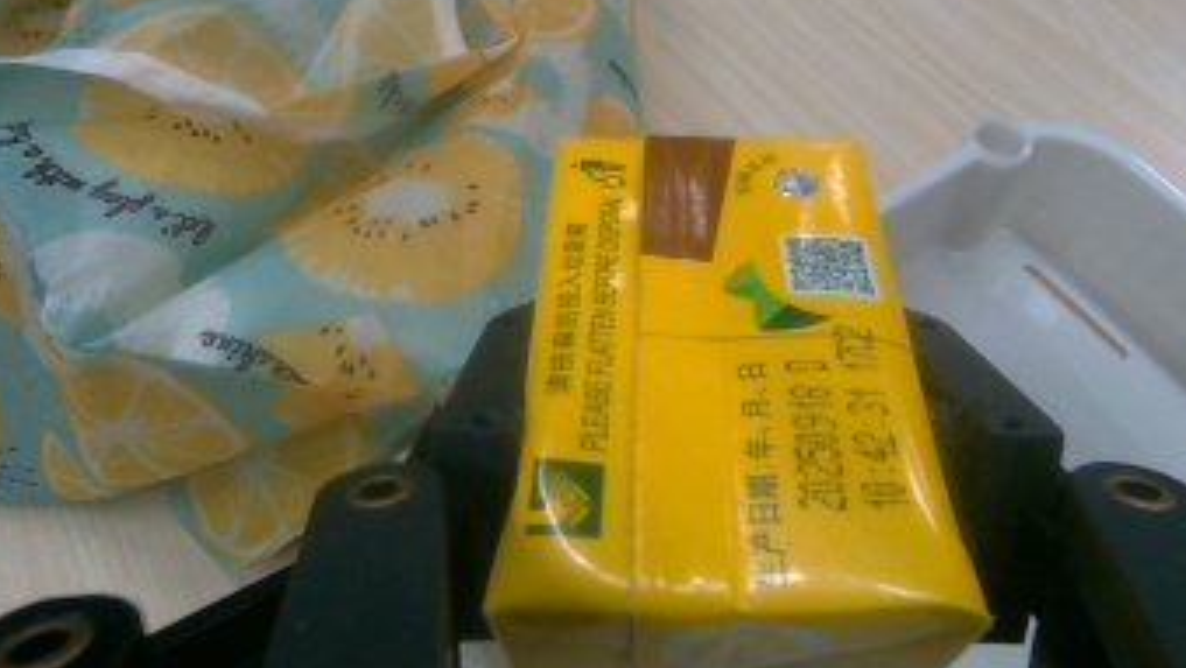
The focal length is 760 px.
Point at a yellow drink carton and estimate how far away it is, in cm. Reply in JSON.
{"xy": [736, 589], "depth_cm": 6.7}
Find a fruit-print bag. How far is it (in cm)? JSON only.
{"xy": [246, 85], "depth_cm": 15.7}
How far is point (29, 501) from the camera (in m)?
0.18
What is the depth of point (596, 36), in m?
0.20
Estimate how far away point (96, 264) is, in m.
0.14
